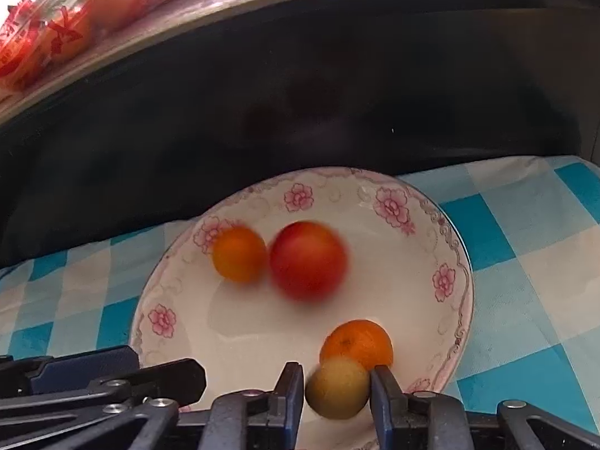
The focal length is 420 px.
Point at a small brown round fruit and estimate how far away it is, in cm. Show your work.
Pixel: (337, 389)
Edge pixels: (316, 412), (360, 365)
Size in pixels = √((360 − 316)² + (412 − 365)²) = 64 px
Actual size ≈ 2.1 cm
Depth = focal length × actual size ÷ size in pixels = 420 × 2.1 ÷ 64 = 13.8 cm
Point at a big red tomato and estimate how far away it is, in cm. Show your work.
Pixel: (306, 258)
Edge pixels: (308, 221), (308, 301)
Size in pixels = 301 − 221 = 80 px
Actual size ≈ 4.2 cm
Depth = focal length × actual size ÷ size in pixels = 420 × 4.2 ÷ 80 = 22.1 cm
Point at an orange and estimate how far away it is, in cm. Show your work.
Pixel: (362, 341)
Edge pixels: (326, 338), (392, 349)
Size in pixels = √((392 − 326)² + (349 − 338)²) = 67 px
Actual size ≈ 3.0 cm
Depth = focal length × actual size ÷ size in pixels = 420 × 3.0 ÷ 67 = 18.8 cm
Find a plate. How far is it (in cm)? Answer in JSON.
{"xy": [408, 278], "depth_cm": 21.5}
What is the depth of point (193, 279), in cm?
24.6
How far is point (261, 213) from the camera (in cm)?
26.2
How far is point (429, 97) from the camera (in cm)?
22.6
